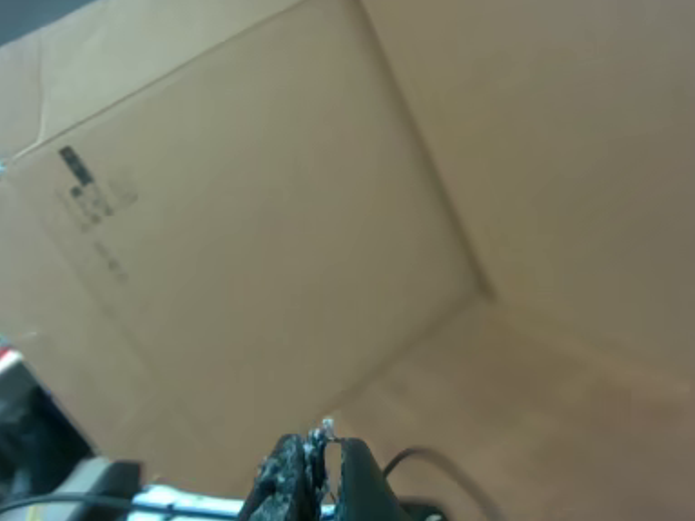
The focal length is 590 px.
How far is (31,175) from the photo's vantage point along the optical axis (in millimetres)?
852

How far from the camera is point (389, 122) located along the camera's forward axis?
1.039 m

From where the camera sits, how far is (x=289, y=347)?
3.552 feet

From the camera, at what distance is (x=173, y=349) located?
99.2cm

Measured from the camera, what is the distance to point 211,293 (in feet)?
3.277

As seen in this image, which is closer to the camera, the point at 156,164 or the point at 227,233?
the point at 156,164

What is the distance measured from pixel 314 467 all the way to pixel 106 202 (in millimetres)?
906

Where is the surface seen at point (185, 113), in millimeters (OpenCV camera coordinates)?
(-254, -231, 913)

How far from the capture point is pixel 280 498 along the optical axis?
2.77 inches

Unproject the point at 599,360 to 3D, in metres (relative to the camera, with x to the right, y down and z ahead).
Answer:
(0.385, 0.152, 0.908)

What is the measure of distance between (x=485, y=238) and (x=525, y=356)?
0.209 meters

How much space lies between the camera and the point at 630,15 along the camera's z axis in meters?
0.533

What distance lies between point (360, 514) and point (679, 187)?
0.633 metres

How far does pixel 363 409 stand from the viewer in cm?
110.2

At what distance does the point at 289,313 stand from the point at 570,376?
18.93 inches

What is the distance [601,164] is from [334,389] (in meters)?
0.669

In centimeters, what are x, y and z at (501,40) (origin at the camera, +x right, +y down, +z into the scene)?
(18.3, -26.1, 69.7)

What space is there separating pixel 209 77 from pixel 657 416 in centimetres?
80.1

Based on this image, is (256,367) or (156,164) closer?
(156,164)

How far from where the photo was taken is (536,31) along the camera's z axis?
0.641m

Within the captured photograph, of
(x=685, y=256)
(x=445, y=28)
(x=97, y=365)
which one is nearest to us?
(x=685, y=256)

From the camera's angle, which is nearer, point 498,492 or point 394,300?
point 498,492

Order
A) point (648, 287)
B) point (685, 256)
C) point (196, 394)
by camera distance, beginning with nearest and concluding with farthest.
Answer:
point (685, 256) < point (648, 287) < point (196, 394)
